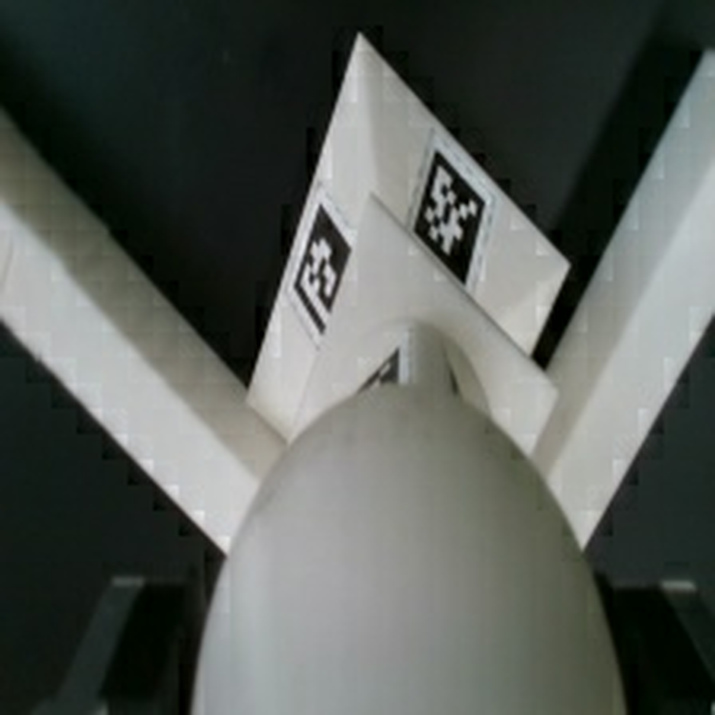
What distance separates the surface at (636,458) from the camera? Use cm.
20.2 cm.
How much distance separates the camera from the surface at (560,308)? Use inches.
7.5 in.
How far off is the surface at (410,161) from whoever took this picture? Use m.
0.172 m.
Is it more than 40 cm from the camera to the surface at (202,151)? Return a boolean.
False
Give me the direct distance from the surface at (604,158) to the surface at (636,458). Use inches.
2.8 in.
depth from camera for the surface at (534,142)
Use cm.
18.0 cm.
